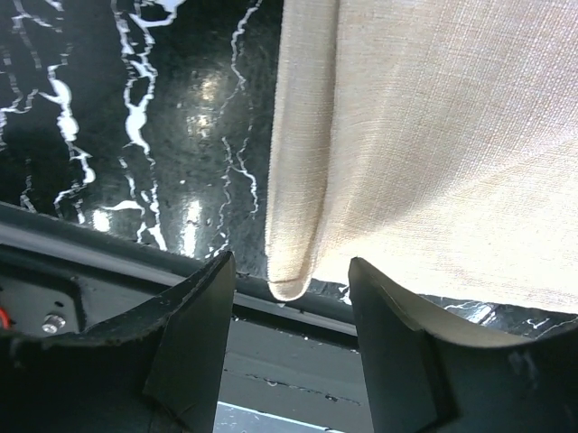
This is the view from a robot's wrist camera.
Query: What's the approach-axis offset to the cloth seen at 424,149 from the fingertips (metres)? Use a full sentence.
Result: The cloth seen at 424,149 lies ahead of the gripper tips, along the gripper axis, by 0.033 m.
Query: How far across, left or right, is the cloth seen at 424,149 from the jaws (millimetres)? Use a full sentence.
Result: The arm's lateral step to align the jaws with the cloth seen at 424,149 is 56 mm to the right.
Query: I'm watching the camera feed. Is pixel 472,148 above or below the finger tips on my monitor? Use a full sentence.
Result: In the frame, pixel 472,148 is above the finger tips.
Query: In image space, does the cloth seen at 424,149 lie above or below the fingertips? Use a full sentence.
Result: The cloth seen at 424,149 appears above the fingertips in the image.
